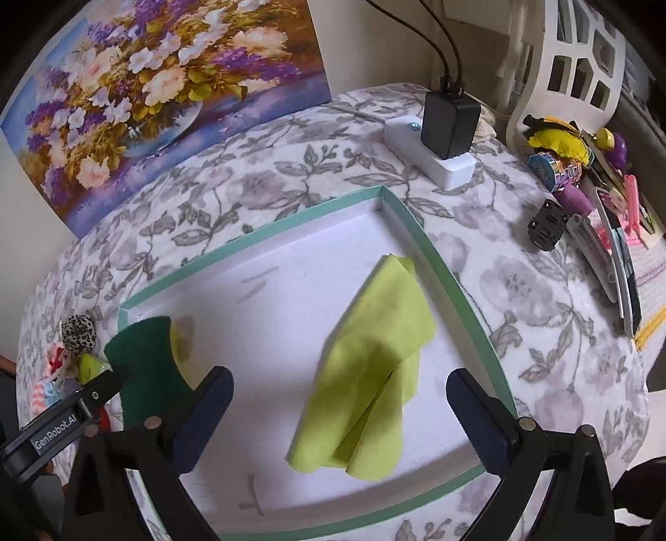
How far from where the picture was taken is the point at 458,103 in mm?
156

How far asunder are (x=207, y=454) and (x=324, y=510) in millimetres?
101

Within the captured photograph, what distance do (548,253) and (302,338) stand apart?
0.25 meters

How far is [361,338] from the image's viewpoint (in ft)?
0.54

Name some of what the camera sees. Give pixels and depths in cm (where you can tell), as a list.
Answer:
- lime cloth (375, 333): 16.1 cm
- green-and-yellow sponge (142, 362): 16.2 cm
- flower painting (158, 92)
- black adapter (450, 137): 18.5 cm

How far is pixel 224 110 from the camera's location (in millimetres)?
292

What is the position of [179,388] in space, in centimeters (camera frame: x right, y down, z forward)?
(-11.5, 7.0, 15.1)

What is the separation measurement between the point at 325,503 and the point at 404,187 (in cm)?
28.6

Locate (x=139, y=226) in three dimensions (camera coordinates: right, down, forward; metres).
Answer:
(-0.289, -0.098, 0.282)

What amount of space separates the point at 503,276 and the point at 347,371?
153mm

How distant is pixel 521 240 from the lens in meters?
0.20

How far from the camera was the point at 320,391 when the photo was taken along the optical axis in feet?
0.54

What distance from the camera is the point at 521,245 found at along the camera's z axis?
196 millimetres

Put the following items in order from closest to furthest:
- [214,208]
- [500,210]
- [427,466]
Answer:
[427,466], [500,210], [214,208]

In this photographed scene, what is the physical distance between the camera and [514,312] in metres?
0.17

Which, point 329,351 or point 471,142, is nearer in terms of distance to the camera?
point 329,351

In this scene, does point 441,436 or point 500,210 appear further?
point 500,210

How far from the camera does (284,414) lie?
6.49 inches
